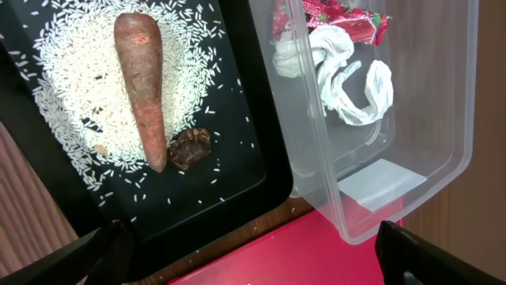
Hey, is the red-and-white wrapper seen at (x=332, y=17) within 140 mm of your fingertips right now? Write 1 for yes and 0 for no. 0
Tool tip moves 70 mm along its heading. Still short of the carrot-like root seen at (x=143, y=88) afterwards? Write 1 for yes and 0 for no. 1
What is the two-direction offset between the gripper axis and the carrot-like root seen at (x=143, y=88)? Approximately 82 mm left and 25 mm up.
